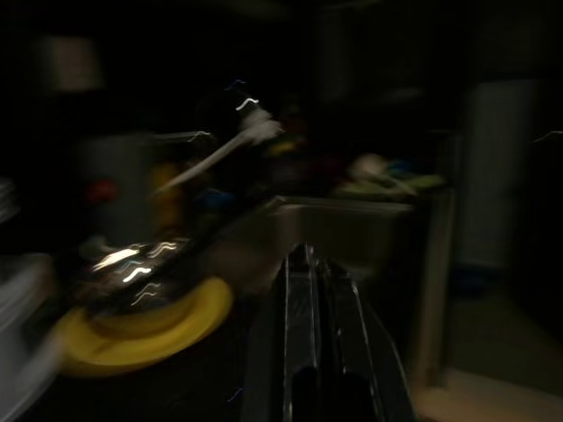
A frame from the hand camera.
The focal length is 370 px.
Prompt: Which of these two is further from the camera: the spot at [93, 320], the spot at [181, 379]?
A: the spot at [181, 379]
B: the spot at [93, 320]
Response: B

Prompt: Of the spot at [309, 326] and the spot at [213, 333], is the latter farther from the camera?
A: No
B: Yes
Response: B

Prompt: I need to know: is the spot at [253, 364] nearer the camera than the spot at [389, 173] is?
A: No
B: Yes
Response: B

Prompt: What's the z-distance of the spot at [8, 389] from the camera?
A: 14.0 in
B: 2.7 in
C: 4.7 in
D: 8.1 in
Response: A

